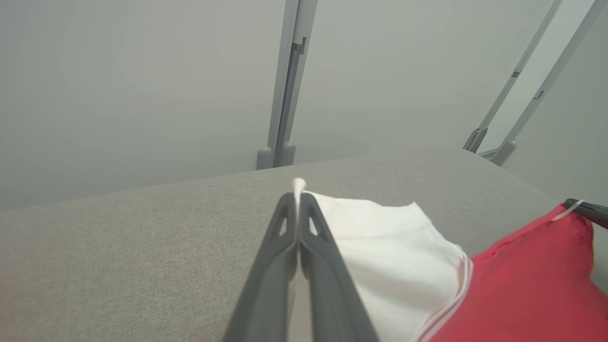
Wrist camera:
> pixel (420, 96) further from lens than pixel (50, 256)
yes
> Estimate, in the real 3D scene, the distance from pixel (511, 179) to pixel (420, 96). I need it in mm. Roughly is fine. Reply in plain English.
Around 414 millimetres.
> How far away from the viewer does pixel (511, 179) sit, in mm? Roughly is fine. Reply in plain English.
Looks like 532 millimetres.
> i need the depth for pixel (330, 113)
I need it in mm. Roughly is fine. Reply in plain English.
The depth is 729 millimetres.
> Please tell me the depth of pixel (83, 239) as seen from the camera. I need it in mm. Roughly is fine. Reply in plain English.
It's about 236 millimetres away.
